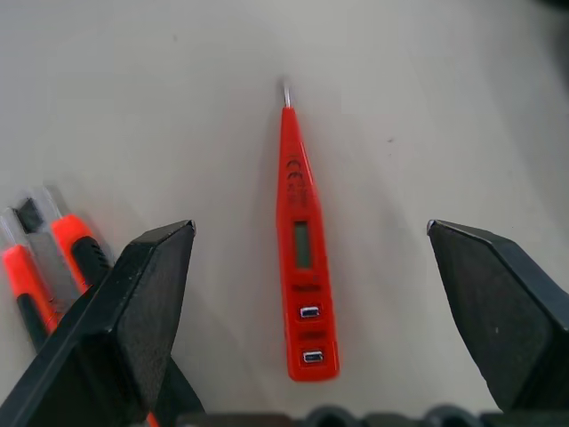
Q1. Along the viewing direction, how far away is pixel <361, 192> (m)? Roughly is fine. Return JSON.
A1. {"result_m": 0.13}

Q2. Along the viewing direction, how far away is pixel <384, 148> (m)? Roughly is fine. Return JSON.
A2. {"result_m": 0.13}

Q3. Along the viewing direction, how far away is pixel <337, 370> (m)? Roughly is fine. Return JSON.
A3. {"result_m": 0.11}

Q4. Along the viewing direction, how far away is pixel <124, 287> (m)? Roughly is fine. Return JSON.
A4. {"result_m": 0.06}

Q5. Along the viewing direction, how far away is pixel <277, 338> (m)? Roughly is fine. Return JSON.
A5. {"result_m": 0.12}

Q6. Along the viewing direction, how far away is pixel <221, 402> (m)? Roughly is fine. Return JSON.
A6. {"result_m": 0.11}

